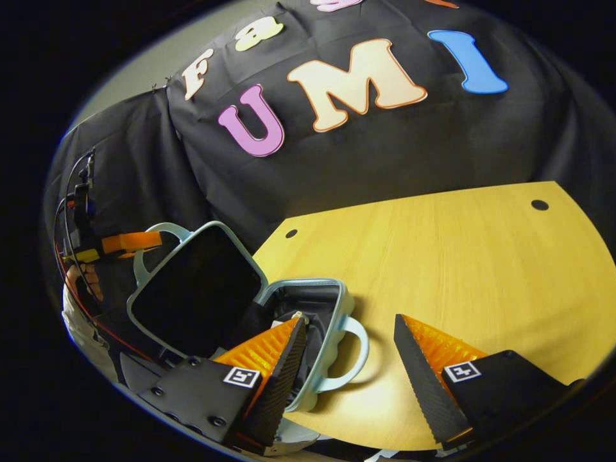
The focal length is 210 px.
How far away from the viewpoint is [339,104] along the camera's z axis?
53.7 cm

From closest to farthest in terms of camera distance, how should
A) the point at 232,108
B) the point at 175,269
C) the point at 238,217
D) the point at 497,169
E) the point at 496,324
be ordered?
the point at 496,324
the point at 175,269
the point at 497,169
the point at 232,108
the point at 238,217

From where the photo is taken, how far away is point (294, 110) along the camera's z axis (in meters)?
0.60

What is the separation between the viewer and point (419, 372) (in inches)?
2.72

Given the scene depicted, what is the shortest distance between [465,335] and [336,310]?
233 millimetres

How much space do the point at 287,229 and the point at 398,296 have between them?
636mm

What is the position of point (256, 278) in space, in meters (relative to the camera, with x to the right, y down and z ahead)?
(-0.121, 0.123, 0.456)

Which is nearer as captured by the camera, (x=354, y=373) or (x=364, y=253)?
(x=354, y=373)

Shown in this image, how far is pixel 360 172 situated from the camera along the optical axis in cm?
67.9

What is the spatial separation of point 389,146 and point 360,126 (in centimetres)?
12.1

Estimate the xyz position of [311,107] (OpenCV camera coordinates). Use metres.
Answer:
(-0.011, -0.469, 0.578)

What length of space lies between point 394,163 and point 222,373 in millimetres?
709

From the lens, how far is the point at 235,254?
16.76 inches

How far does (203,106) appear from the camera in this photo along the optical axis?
71.0 cm

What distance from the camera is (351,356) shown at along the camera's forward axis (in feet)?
1.00

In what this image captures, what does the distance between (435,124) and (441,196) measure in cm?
28.0

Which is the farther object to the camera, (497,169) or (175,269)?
(497,169)

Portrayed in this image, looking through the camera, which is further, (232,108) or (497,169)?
(232,108)

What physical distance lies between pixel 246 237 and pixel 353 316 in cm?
90.1

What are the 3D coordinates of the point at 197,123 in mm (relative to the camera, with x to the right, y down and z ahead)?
(-586, -597, 782)

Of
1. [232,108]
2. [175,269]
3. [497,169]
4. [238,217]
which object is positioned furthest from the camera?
[238,217]

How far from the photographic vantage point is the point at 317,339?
0.36 metres

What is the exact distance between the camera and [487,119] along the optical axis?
354 millimetres
